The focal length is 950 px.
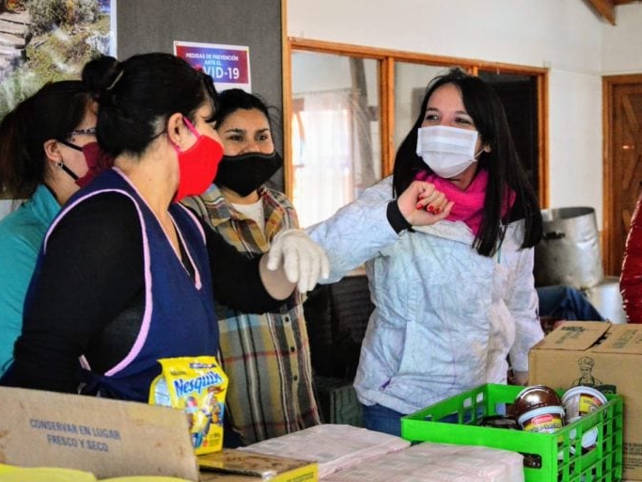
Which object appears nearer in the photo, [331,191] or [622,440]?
[622,440]

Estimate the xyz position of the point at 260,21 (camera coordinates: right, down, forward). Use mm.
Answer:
(-221, -808, 3493)

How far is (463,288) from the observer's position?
224cm

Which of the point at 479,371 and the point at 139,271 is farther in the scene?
the point at 479,371

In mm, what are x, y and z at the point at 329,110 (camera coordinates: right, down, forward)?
(45, -692, 5052)

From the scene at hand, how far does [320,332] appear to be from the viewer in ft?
13.5

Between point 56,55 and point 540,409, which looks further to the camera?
point 56,55

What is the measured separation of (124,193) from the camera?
1.50 metres

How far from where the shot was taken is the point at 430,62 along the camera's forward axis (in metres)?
5.92

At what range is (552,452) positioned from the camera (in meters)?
1.50

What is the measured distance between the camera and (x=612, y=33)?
346 inches

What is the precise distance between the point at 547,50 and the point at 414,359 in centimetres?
593

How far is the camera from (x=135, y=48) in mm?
3061

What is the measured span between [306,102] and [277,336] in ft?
8.44

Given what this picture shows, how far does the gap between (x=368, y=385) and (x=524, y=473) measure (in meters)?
0.78

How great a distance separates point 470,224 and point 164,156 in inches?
37.8

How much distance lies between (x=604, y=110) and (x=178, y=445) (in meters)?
8.36

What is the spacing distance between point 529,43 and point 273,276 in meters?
5.93

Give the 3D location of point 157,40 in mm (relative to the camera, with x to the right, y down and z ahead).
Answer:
(-541, -661, 3134)

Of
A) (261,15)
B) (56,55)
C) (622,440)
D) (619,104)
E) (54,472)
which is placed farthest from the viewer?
(619,104)

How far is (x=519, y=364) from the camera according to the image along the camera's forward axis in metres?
2.56

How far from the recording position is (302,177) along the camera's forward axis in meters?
4.98

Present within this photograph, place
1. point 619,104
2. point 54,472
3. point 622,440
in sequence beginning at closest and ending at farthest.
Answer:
point 54,472 < point 622,440 < point 619,104
